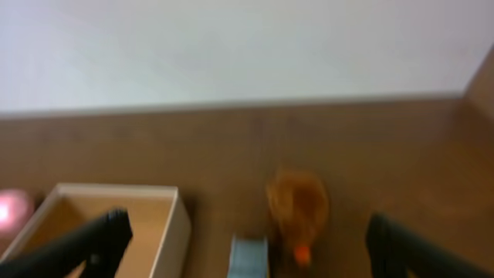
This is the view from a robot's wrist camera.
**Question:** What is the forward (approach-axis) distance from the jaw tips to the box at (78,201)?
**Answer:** ~23.0 cm

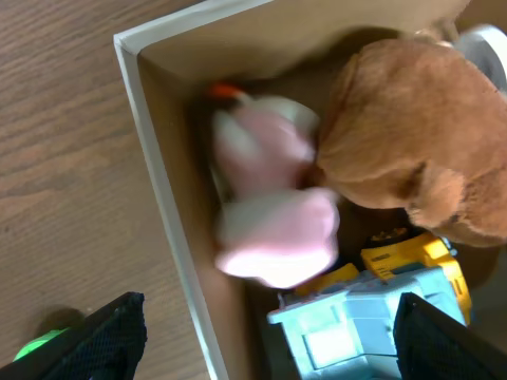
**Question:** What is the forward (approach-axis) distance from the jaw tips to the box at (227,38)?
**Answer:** ~10.0 cm

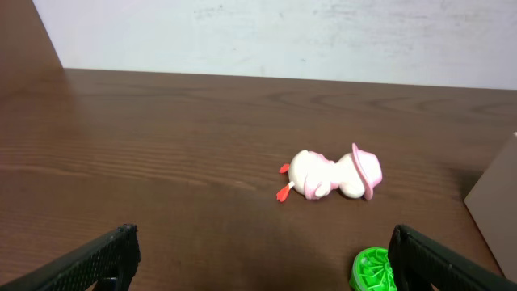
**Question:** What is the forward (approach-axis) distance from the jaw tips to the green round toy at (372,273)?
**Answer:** ~7.9 cm

